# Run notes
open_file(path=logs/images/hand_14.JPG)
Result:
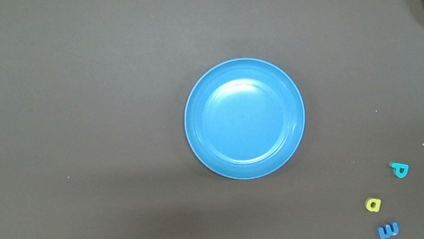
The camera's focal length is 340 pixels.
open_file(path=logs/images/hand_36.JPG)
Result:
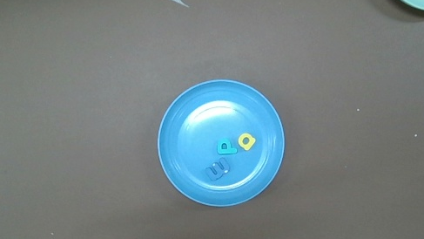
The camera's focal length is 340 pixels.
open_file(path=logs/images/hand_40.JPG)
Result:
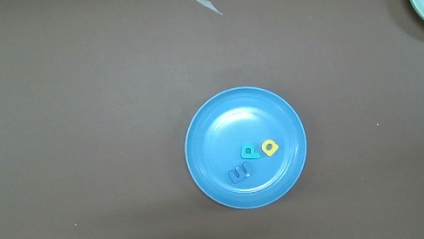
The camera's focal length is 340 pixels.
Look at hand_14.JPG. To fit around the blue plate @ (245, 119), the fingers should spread 19.8 cm.
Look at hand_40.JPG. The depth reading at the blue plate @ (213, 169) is 56.1 cm.
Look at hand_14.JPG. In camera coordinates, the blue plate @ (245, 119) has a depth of 56.5 cm.
